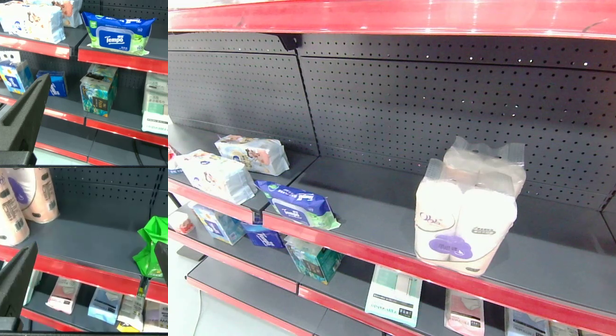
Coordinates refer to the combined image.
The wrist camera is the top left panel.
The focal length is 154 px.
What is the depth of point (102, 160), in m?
0.960
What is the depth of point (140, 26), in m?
0.406
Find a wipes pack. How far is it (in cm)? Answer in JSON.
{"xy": [118, 32], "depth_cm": 42.9}
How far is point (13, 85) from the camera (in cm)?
82.9
